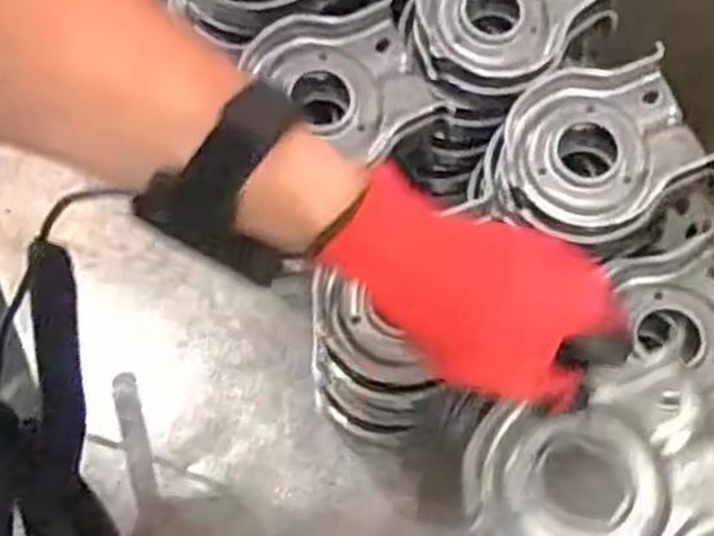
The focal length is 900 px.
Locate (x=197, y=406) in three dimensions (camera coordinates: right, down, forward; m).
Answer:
(-0.108, 0.094, 0.609)

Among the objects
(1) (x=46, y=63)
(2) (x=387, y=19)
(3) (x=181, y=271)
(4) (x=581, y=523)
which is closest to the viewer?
(1) (x=46, y=63)

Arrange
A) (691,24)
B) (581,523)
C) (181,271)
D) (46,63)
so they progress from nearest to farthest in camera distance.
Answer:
(46,63) → (581,523) → (181,271) → (691,24)

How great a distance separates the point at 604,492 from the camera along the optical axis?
40.4 cm

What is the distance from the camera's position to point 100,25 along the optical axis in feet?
1.082

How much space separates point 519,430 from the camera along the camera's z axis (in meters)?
0.417

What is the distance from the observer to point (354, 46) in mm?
581

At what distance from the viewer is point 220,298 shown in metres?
0.650

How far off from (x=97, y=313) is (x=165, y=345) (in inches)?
2.27

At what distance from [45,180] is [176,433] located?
9.37 inches

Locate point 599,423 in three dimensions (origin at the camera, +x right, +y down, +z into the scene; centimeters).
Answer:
(11.4, 7.3, 41.7)

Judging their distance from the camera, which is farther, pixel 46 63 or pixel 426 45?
pixel 426 45

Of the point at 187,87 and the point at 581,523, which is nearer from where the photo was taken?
the point at 187,87

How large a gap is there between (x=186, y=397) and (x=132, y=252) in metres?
0.126

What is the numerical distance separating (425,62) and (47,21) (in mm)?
317

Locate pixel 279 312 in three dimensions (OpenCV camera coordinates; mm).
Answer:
(-55, 32, 638)

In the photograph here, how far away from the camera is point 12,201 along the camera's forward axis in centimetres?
69.4

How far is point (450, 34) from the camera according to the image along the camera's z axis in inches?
24.01

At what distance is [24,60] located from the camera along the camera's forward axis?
1.073 ft

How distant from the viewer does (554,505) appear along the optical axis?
40.6 centimetres

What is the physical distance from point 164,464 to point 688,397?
0.337 metres

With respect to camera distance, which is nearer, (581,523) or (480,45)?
(581,523)

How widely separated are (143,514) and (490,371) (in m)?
0.313
